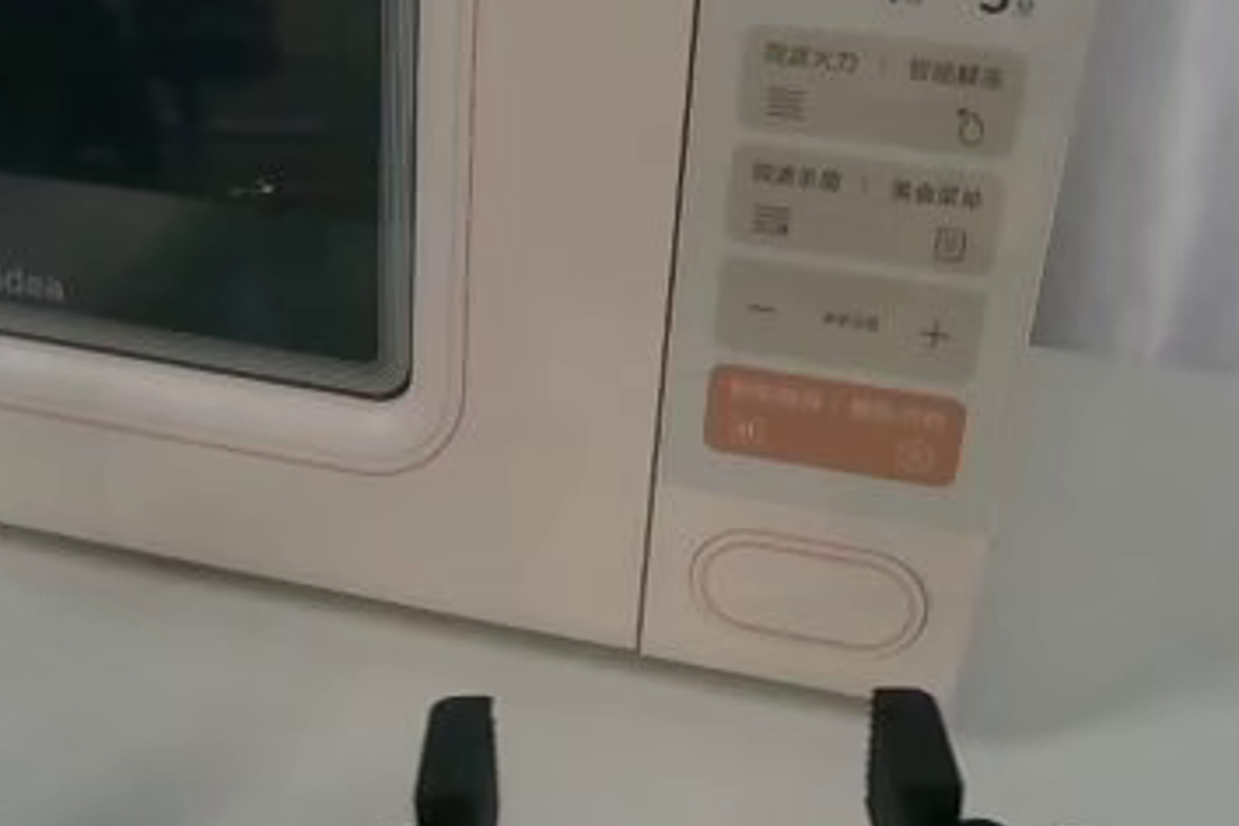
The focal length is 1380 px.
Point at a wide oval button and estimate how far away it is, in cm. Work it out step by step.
Location: (796, 586)
Edge pixels: (689, 574), (925, 610)
Size in the image = sqrt((925 - 689)**2 + (610 - 574)**2) = 239 px
Real size ~ 5.7 cm
Distance = focal length * real size / size in the image = 1380 * 5.7 / 239 = 32.9 cm
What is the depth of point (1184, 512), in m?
0.468
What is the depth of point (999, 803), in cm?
33.5
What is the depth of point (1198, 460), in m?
0.503
